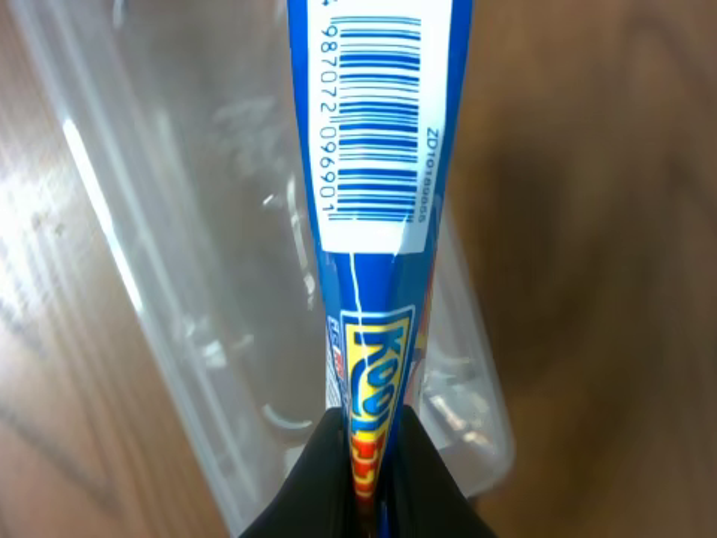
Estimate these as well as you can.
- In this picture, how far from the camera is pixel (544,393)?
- Pixel (544,393) sits about 341mm away.
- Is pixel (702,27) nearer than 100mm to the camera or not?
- no
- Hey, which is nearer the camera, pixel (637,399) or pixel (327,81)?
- Pixel (327,81).
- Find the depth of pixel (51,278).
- Estimated at 280mm.
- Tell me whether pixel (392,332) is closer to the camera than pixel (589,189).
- yes
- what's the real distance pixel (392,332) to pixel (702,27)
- My estimate is 387mm.
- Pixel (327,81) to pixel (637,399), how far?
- Around 376mm.
